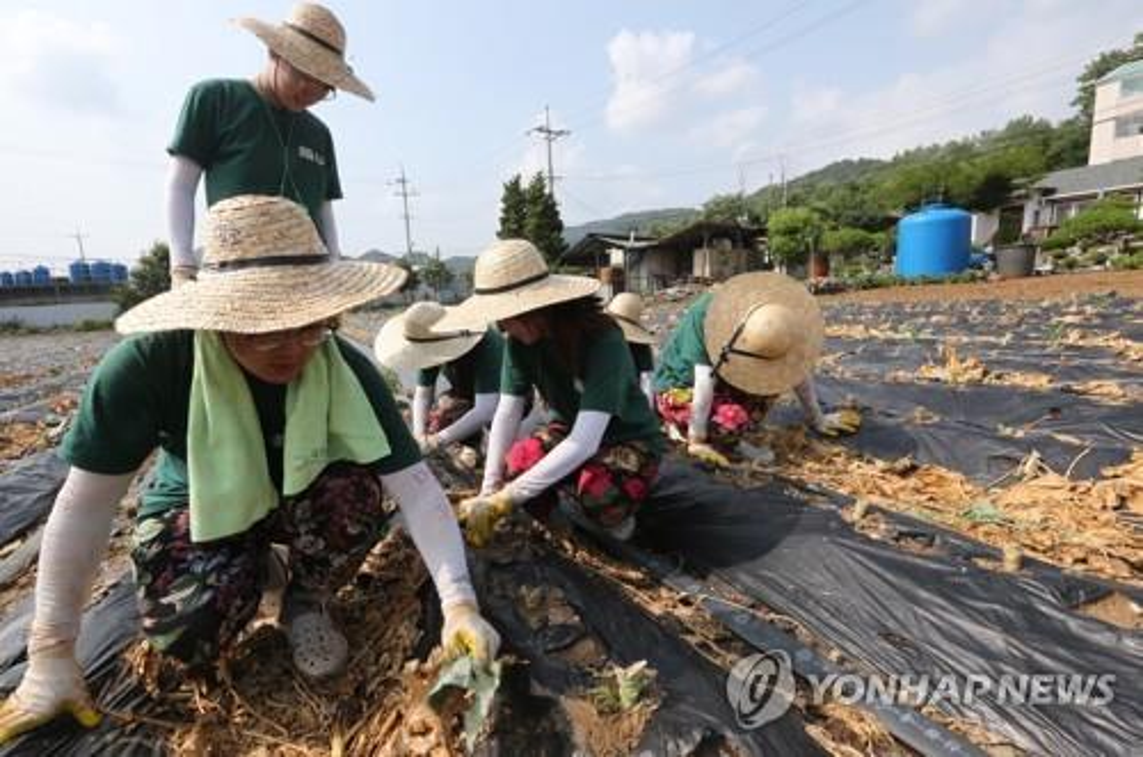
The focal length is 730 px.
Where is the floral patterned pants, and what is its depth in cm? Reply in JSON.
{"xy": [236, 563], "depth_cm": 131.8}
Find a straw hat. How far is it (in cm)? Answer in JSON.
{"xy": [261, 275], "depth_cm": 110.9}
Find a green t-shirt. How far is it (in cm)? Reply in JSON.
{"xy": [161, 415], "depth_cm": 121.1}
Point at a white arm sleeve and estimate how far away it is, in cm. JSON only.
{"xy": [74, 554], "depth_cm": 115.7}
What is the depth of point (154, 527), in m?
1.318
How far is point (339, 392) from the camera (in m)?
1.276
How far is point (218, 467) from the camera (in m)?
1.201
